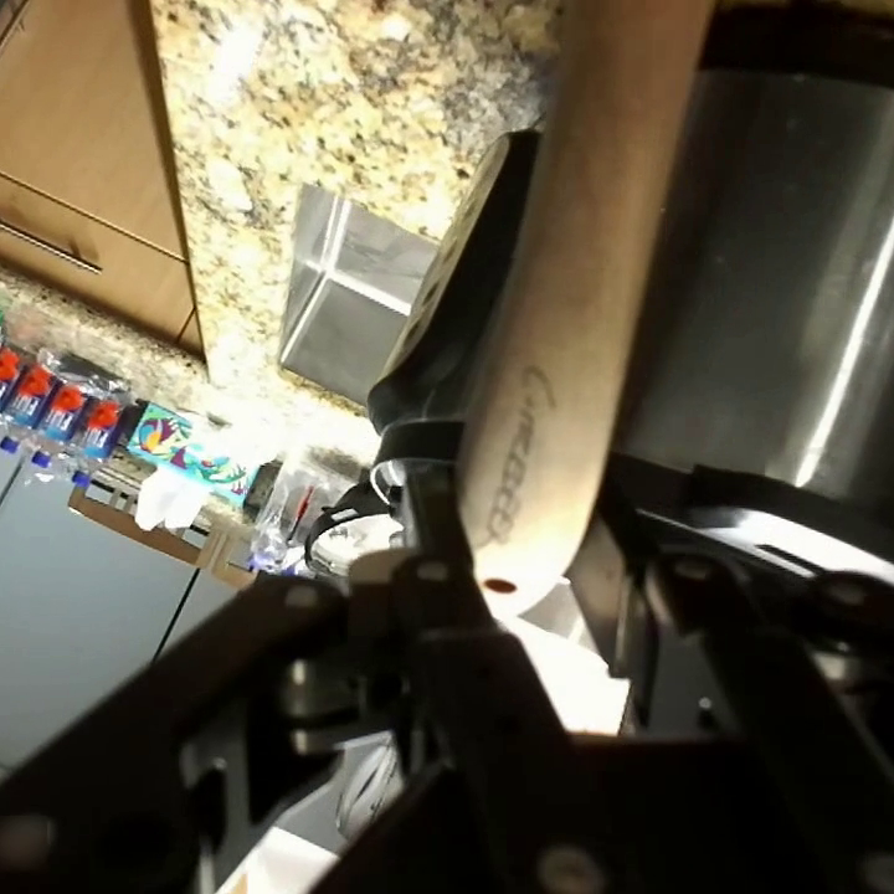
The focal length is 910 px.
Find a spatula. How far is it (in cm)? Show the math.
Location: (577, 287)
Edges: (505, 283), (638, 314)
Span in the image = √((638 - 505)² + (314 - 283)²) = 137 px
Physical span ≈ 2.2 cm
Distance = focal length × physical span / span in the image = 910 × 2.2 / 137 = 14.6 cm
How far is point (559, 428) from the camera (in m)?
0.152
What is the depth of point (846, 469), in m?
0.252
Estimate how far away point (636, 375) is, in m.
0.268
